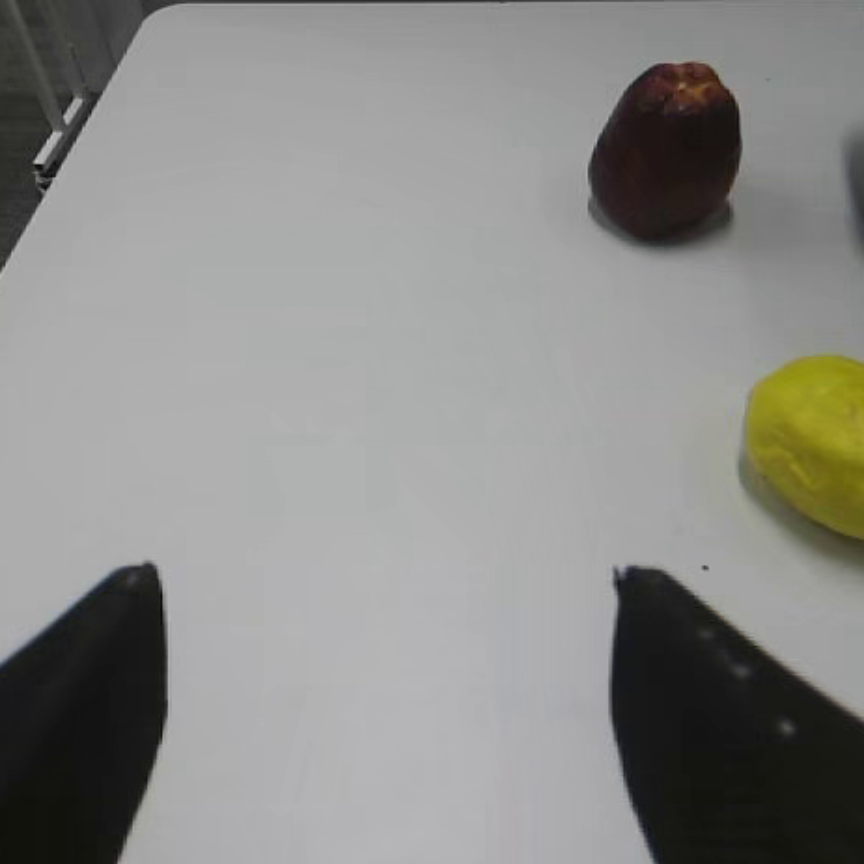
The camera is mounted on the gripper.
Looking at the picture, what's the actual width of the red fruit @ (667, 150)?
Around 80 mm, I'd say.
Determine whether the yellow-green fruit @ (855, 448) or the red fruit @ (667, 150) is closer to the camera.
The yellow-green fruit is closer to the camera.
